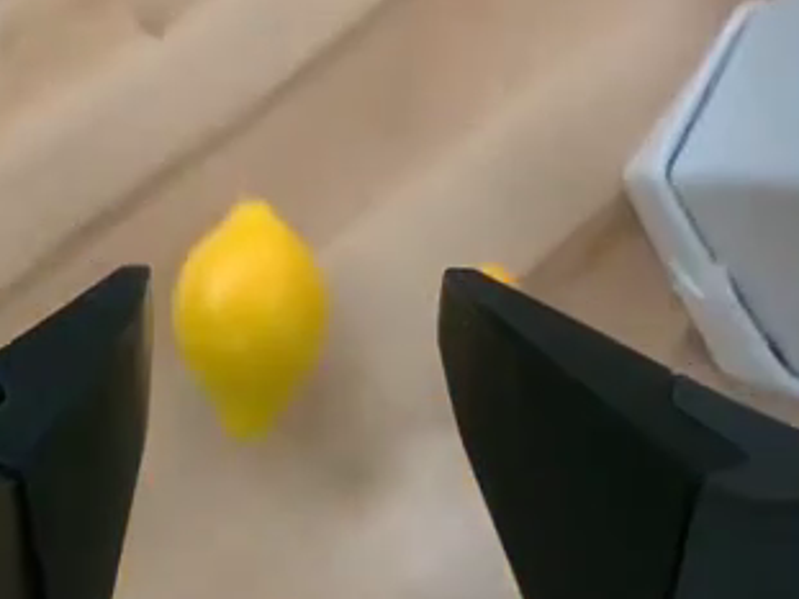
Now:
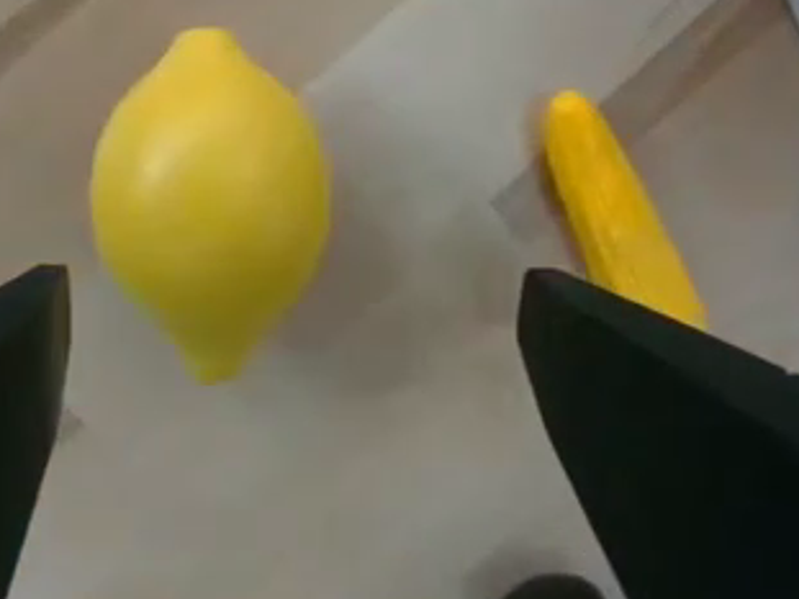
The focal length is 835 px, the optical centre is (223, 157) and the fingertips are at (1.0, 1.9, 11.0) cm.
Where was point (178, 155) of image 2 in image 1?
[232, 278]
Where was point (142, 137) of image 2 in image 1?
[216, 257]
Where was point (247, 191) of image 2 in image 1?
[273, 308]
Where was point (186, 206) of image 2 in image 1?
[234, 314]
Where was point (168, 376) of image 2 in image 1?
[216, 442]
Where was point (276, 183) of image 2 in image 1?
[292, 304]
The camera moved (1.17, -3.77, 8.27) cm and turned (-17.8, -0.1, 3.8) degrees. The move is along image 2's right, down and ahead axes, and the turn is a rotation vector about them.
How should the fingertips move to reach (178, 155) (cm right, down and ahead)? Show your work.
Match in image 1: (232, 278)
Lens distortion: small
Without the rotation = (232, 278) rotated by (17.8, 0.1, -3.8) degrees = (233, 16)
Disparity in y = 16 - 155 = -139 px
Pixels from centre = 16 - 157 = -141 px
Depth = (focal length * move down - pixels from centre * move ahead) / disparity = (835 * (-3.77) - (-141) * 8.27) / (-139) = (-3147.95 - (-1166.07)) / (-139) = -1981.88 / (-139) = 14.3 cm
Right of the camera = (x - centre x) * depth / focal length = (178 - 223) * 14.3 / 835 = -0.8 cm
Down from the camera = (y - centre y) * depth / focal length = (155 - 157) * 14.3 / 835 = 0.0 cm
Offset = (right, down, depth) - fingertips = (-0.8, 0.0, 14.3) - (1.0, 1.9, 11.0) = (-1.8, -1.9, 3.3) cm
Between the fingers? no
